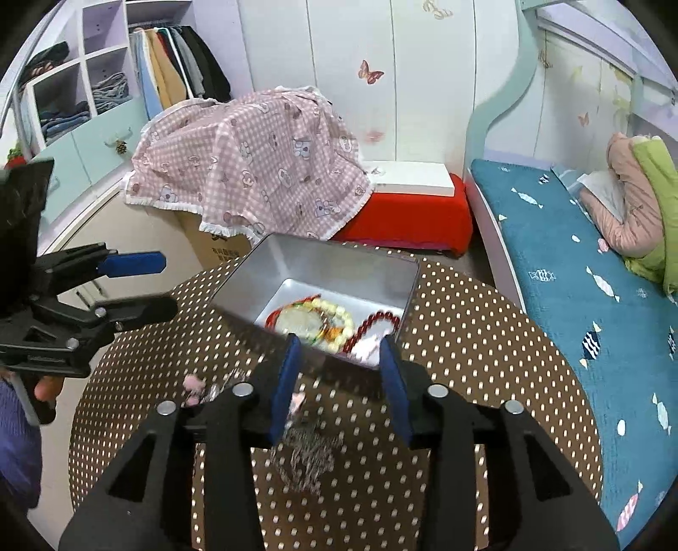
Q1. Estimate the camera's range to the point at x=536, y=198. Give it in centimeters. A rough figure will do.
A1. 87 cm.

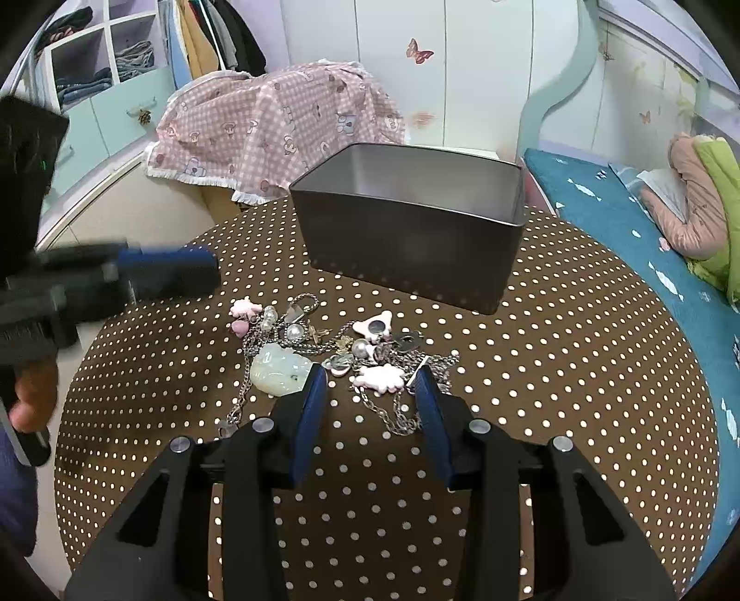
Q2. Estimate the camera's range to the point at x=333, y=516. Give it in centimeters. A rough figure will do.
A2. 10 cm.

